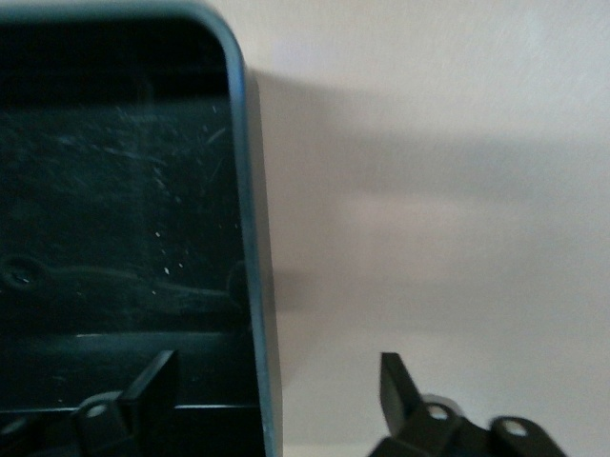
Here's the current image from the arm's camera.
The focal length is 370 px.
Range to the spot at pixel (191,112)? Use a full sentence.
The spot at pixel (191,112) appears at a camera distance of 189 millimetres.
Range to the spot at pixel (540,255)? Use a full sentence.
The spot at pixel (540,255) appears at a camera distance of 215 millimetres.
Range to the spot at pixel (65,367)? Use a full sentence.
The spot at pixel (65,367) appears at a camera distance of 233 millimetres.
